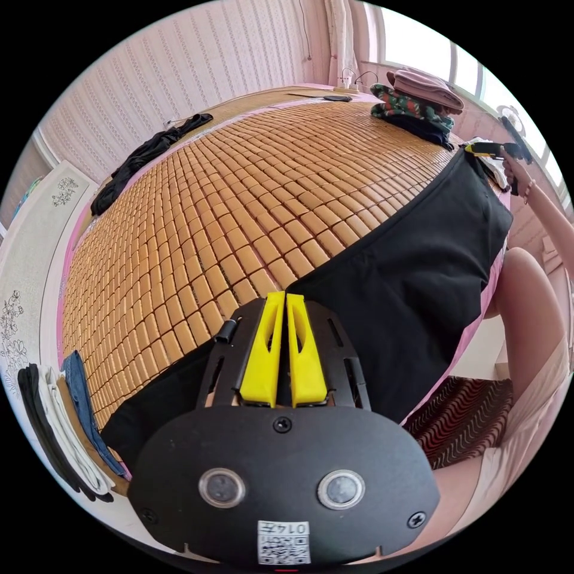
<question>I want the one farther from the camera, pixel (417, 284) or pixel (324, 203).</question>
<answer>I think pixel (324, 203).</answer>
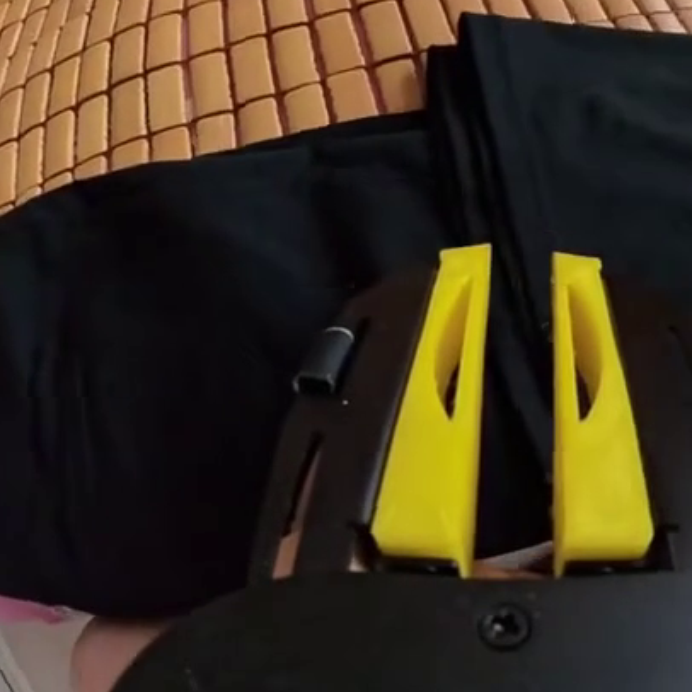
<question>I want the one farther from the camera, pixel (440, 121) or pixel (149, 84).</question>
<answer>I think pixel (149, 84).</answer>
